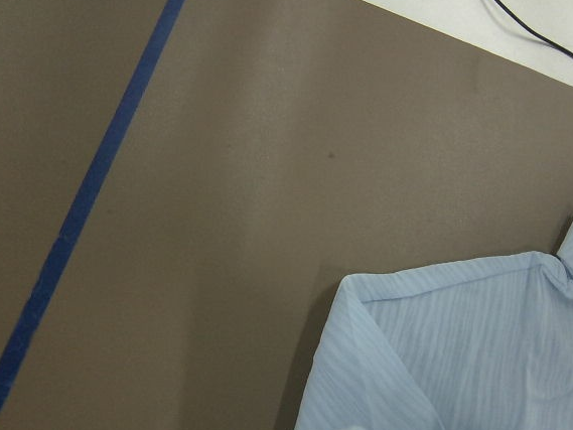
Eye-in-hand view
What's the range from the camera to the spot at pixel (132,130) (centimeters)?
Roughly 26.4 centimeters from the viewpoint.
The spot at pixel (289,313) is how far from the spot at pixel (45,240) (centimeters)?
Estimated: 13.1 centimeters.
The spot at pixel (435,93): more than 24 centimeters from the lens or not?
yes
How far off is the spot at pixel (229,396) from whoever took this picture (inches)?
9.3 inches, roughly.
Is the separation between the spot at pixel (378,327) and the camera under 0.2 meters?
no
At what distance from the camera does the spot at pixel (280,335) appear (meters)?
Around 0.248 meters.
